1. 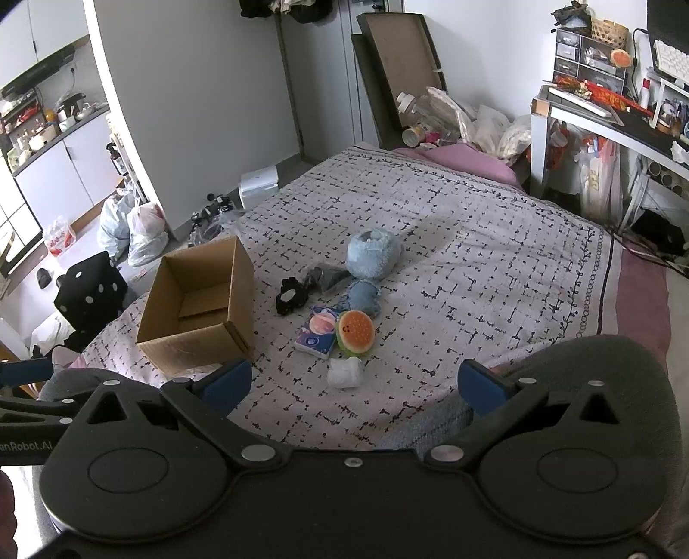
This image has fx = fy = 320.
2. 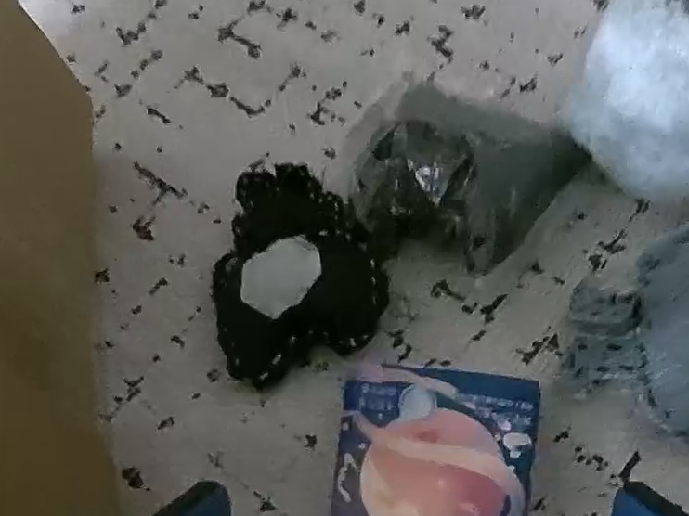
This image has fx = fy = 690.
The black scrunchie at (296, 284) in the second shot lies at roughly 205 millimeters from the camera.
